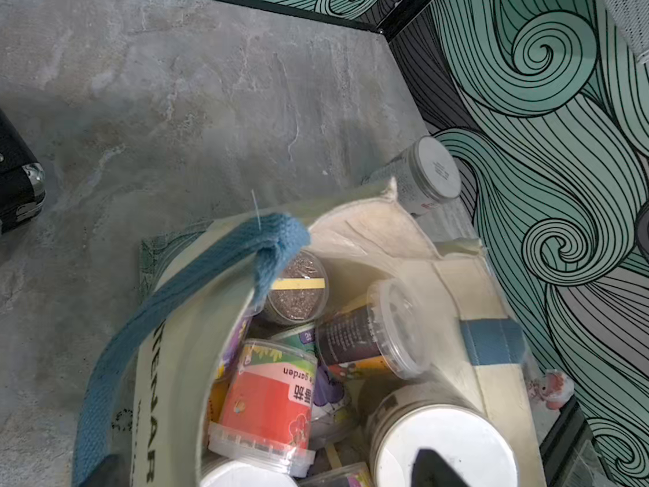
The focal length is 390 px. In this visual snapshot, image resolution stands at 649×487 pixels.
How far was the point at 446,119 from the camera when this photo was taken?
801 millimetres

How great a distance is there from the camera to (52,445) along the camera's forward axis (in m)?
0.247

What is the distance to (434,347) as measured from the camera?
0.309 m

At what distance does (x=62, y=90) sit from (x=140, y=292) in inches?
7.80

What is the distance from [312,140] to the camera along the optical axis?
21.47 inches

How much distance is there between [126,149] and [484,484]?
1.248ft

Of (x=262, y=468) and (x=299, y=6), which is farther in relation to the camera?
(x=299, y=6)

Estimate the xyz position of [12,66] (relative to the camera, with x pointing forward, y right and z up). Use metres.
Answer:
(0.314, -0.281, 0.150)

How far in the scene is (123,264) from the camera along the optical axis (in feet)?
1.050

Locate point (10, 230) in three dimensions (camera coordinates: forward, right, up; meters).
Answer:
(0.269, -0.243, 0.009)

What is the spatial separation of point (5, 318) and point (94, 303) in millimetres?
60

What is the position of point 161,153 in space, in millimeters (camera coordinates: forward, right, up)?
(384, -171, 88)

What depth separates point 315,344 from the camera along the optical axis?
1.021ft

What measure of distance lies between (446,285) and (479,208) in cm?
53.8

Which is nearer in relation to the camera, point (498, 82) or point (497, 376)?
point (497, 376)

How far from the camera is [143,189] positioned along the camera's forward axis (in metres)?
0.357

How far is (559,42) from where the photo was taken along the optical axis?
66.4 centimetres

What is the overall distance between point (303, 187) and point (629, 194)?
1.668 feet

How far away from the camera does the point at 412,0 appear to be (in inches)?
29.94

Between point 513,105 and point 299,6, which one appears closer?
point 299,6

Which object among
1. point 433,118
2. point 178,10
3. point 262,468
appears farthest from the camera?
point 433,118

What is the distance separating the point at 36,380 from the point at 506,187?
76.0cm

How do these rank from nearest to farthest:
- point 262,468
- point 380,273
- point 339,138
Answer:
point 262,468, point 380,273, point 339,138
